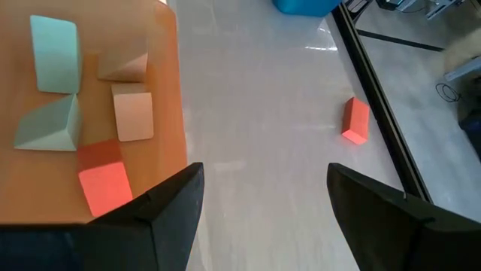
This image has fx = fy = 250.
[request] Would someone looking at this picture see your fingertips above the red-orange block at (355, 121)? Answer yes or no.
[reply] No.
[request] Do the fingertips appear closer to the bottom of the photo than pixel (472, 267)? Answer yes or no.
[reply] No.
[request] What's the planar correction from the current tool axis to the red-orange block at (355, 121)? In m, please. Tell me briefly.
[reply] Move the gripper 0.142 meters right and 0.039 meters down.
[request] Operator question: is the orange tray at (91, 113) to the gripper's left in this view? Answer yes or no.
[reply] Yes.
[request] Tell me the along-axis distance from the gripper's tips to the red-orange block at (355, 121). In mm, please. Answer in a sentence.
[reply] Along the tool axis, the red-orange block at (355, 121) sits beyond the tool tip by 213 millimeters.
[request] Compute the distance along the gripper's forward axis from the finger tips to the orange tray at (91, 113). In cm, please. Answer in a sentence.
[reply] Projected onto the approach axis, the distance from the fingertips to the orange tray at (91, 113) comes to 11.0 centimeters.
